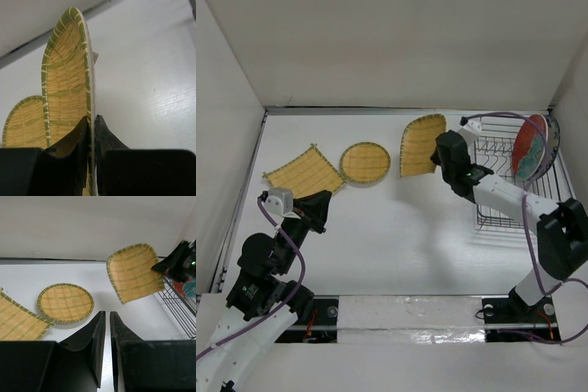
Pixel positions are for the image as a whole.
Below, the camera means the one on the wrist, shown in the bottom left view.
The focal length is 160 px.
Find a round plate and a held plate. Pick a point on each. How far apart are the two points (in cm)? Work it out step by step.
Round plate: at (65, 303), depth ≈ 52.8 cm
Held plate: at (134, 272), depth ≈ 51.7 cm
Gap across the image ≈ 24.9 cm
Depth gap = 52.8 - 51.7 = 1.1 cm
Distance = sqrt(gap across the image^2 + depth gap^2) = sqrt(24.9^2 + 1.1^2) = 24.9 cm
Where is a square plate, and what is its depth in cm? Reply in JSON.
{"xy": [6, 320], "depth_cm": 42.9}
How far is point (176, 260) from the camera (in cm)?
39.5
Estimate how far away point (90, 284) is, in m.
0.648
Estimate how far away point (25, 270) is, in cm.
60.2
